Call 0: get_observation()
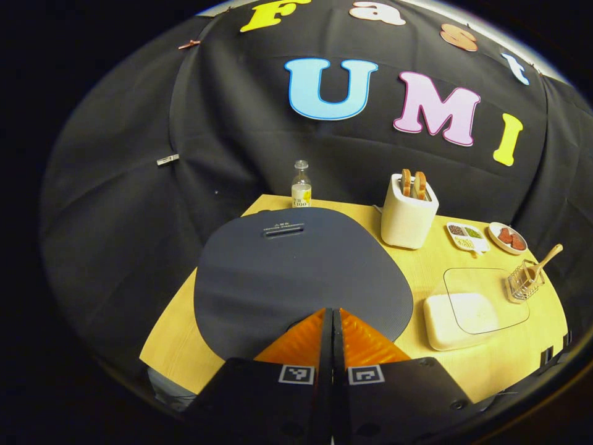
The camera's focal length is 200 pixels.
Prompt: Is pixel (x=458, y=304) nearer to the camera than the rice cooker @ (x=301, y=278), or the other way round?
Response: the rice cooker @ (x=301, y=278)

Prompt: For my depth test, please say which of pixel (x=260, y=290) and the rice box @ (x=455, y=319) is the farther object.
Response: the rice box @ (x=455, y=319)

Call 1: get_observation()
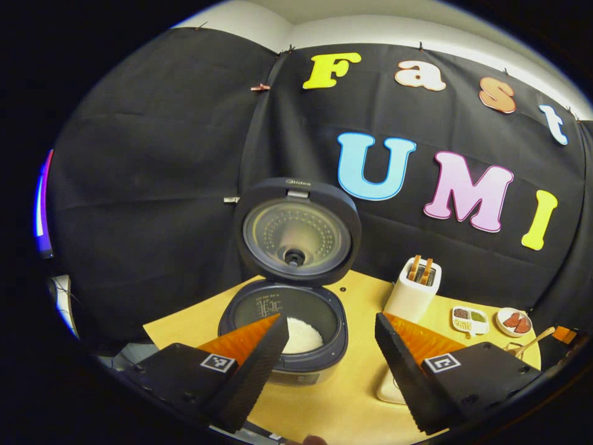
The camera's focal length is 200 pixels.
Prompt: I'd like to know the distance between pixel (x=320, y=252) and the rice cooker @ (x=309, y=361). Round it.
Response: 9 inches

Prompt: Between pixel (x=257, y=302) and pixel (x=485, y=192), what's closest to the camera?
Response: pixel (x=257, y=302)

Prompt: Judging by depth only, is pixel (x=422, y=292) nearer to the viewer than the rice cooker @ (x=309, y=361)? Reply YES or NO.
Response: NO

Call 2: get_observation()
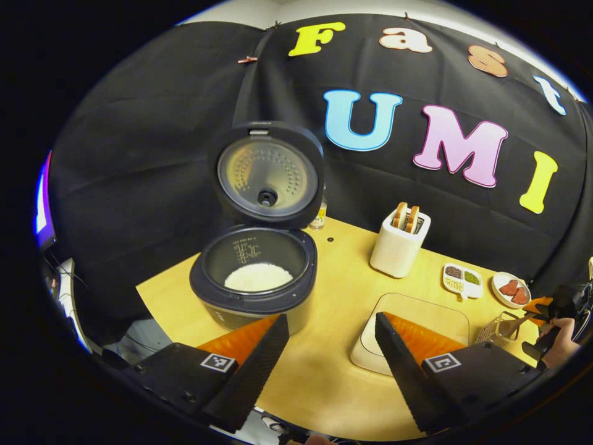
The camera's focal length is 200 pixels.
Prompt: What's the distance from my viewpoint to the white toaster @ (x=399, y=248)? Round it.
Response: 18 inches

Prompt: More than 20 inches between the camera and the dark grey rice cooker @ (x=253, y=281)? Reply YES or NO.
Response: NO

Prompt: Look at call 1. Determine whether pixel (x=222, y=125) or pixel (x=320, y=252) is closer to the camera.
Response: pixel (x=320, y=252)

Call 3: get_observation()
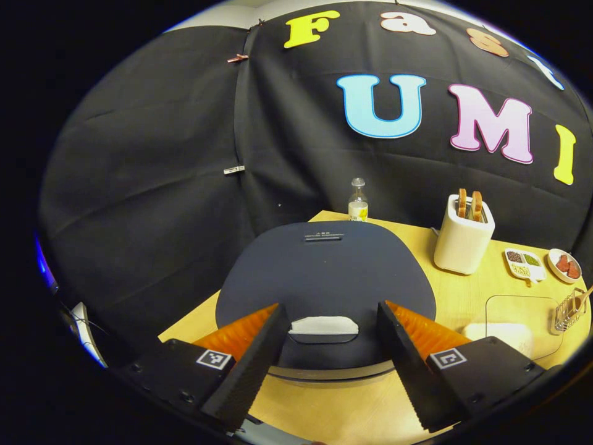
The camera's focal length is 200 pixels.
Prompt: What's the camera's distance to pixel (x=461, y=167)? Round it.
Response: 19 inches

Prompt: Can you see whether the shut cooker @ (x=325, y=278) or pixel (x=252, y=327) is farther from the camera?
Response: the shut cooker @ (x=325, y=278)

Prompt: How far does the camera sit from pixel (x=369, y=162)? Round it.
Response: 26 inches

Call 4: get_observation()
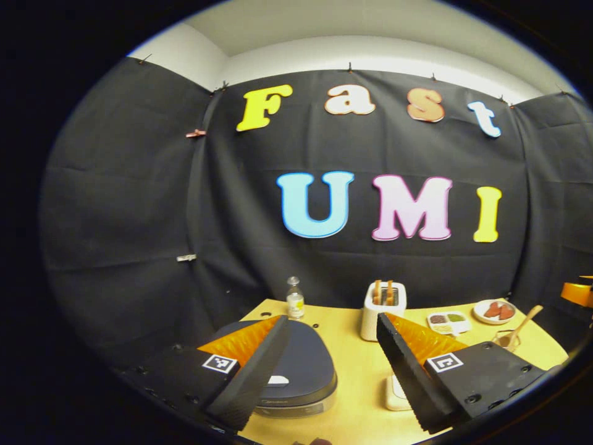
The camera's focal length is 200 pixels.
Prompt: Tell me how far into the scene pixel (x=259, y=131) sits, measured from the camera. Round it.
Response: 36 inches

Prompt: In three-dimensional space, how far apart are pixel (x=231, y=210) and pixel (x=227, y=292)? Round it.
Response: 19 inches

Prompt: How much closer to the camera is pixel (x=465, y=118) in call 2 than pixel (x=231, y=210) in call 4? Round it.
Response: 20 inches

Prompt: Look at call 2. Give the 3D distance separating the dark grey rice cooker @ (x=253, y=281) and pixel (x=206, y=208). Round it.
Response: 30 inches

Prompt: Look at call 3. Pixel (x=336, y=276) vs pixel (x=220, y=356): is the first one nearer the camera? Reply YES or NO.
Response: NO

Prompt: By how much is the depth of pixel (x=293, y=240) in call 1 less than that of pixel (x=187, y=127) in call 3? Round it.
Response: 10 inches

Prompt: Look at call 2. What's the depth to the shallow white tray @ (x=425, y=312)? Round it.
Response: 13 inches

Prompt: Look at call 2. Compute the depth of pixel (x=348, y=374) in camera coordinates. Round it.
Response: 10 inches

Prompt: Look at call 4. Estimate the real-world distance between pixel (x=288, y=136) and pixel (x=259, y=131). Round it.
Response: 7 inches

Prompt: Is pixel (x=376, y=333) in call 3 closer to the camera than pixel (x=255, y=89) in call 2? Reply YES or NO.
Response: YES

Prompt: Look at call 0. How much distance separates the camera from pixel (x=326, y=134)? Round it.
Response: 25 inches

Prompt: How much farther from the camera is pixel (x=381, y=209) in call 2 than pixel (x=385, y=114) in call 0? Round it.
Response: 8 inches

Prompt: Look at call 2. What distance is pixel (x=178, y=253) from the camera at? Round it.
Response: 36 inches

